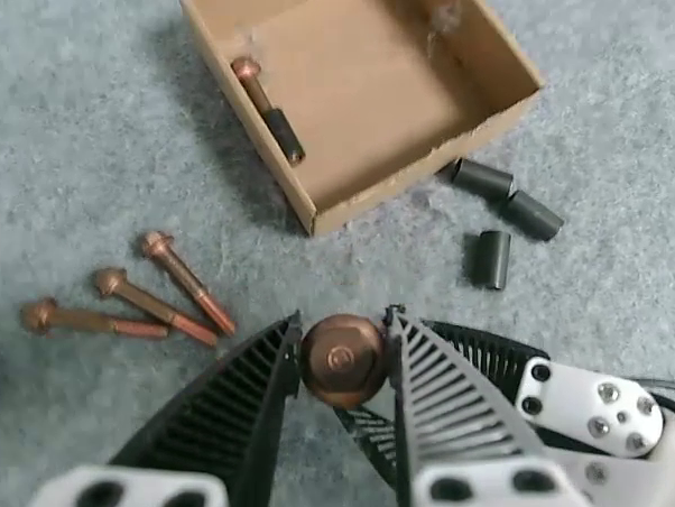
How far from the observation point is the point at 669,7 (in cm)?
36.4

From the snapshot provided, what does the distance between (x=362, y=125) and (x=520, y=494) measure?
27.8cm

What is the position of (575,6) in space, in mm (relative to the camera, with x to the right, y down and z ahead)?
(171, -177, 359)

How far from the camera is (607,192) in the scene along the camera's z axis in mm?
324

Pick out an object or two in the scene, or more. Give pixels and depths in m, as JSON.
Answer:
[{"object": "copper bolt", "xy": [343, 362], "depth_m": 0.120}, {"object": "cardboard box", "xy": [389, 117], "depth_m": 0.326}]

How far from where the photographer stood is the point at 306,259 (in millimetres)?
304

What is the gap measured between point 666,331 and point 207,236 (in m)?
0.28

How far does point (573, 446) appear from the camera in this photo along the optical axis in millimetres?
148

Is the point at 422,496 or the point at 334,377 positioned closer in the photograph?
the point at 422,496

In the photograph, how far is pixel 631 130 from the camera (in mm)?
336

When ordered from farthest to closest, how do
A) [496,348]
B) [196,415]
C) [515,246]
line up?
[515,246] > [496,348] > [196,415]

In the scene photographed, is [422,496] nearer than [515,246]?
Yes

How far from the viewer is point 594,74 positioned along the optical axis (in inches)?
13.61

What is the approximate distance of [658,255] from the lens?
1.038 feet

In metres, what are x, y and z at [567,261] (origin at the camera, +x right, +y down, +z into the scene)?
(0.142, 0.005, 0.312)

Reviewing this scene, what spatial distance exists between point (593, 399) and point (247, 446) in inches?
4.25

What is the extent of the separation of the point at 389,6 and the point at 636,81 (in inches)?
7.00

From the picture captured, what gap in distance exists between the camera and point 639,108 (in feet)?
1.12
